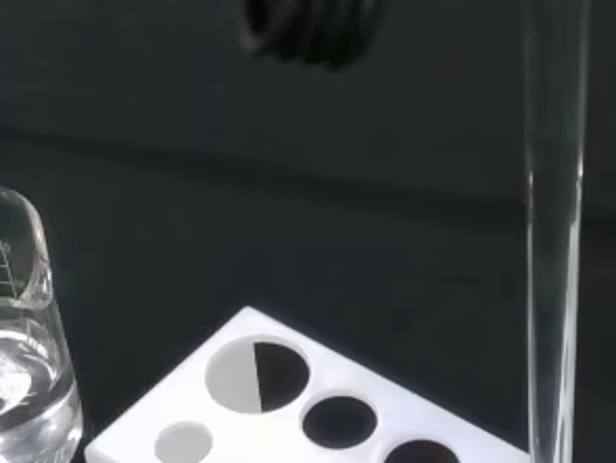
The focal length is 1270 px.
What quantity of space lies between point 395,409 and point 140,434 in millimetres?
74

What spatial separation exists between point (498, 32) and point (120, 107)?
0.686 ft

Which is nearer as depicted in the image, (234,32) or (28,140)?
(28,140)

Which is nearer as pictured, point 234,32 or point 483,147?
point 483,147

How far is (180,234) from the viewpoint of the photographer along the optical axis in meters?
0.57

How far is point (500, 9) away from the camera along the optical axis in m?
0.71

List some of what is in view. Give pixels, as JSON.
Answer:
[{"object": "glass rod", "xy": [554, 324]}]

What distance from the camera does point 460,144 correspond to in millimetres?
614

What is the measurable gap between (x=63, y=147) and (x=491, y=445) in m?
0.33

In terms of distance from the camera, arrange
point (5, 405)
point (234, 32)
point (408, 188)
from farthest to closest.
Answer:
point (234, 32) → point (408, 188) → point (5, 405)

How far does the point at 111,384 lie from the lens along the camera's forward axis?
0.51 m

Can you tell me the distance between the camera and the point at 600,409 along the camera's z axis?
1.587 ft

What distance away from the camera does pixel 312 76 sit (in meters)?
0.67

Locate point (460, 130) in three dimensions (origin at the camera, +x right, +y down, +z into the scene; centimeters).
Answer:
(7.5, -5.0, 62.3)

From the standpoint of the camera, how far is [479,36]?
68.9cm

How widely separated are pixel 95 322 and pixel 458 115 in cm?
21.3

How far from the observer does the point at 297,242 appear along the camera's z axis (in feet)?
1.86

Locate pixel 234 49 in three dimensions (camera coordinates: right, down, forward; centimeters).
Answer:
(-4.0, -10.0, 69.2)
